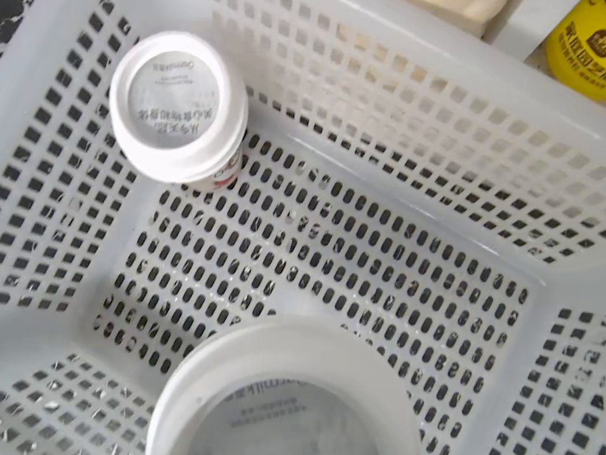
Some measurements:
The yogurt cup located at (179, 91) width?
Approximately 2.7 in.
Camera distance of the yogurt cup located at (179, 91)?
Approximately 8.1 in.
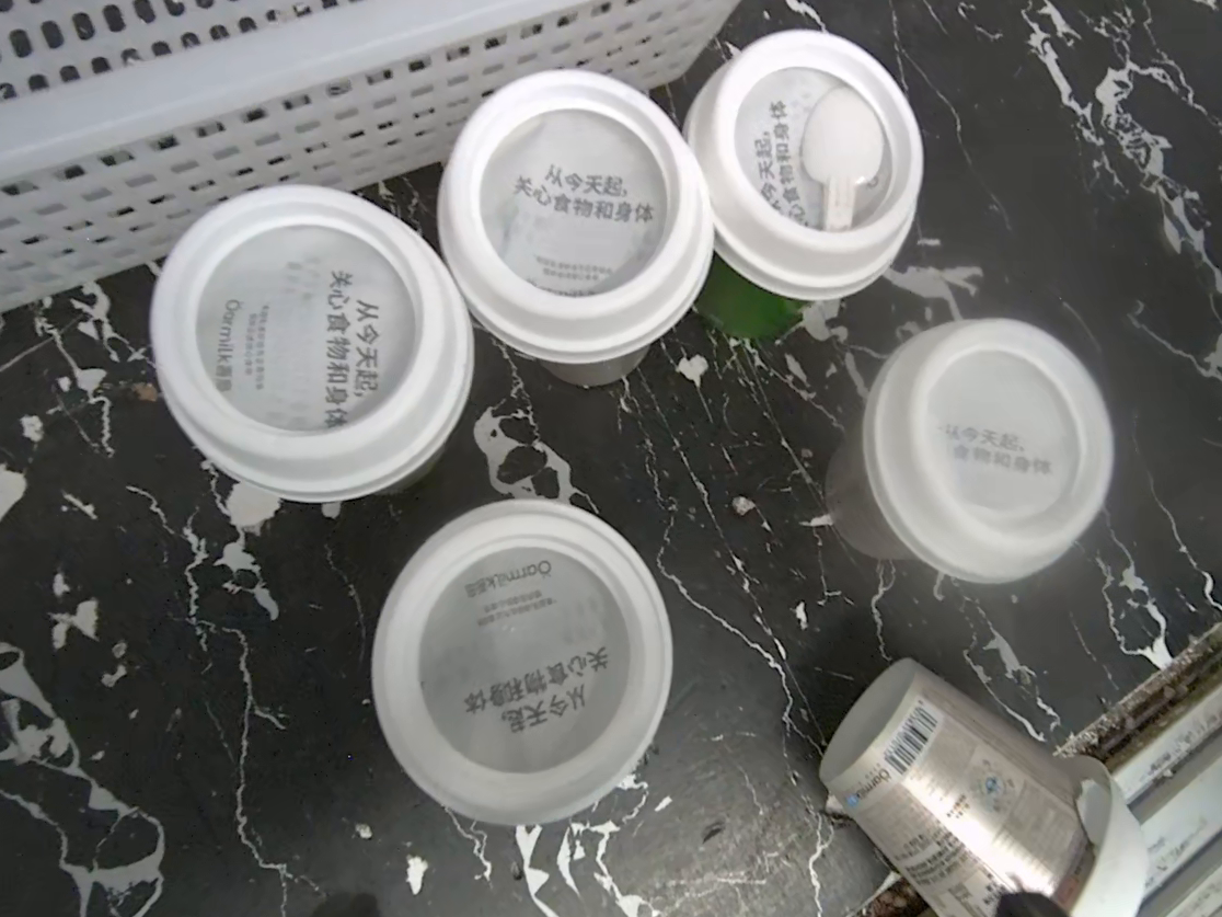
The wide white printed lid located at (522, 639) width?
Approximately 2.7 in.
Camera distance of the wide white printed lid located at (522, 639)?
Approximately 7.0 in.
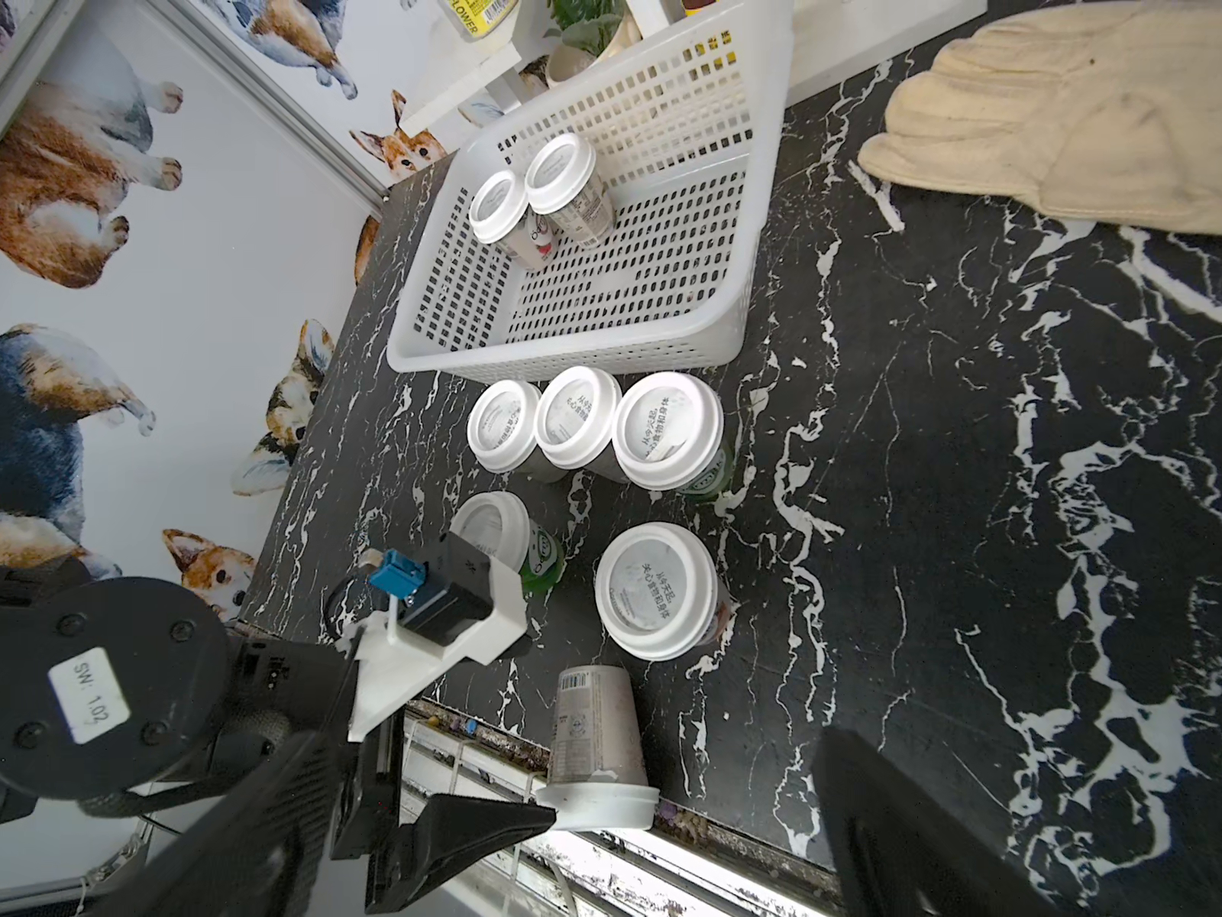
Camera distance of the basket?
Approximately 18.1 in.
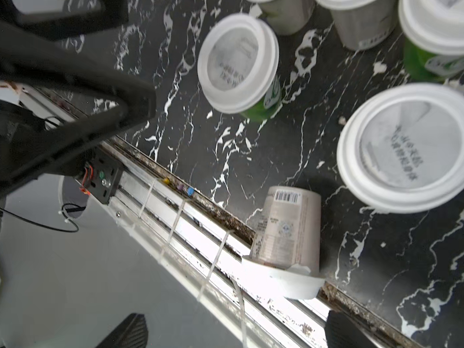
Camera distance of the yogurt cup located at (238, 61)?
Approximately 7.5 in.
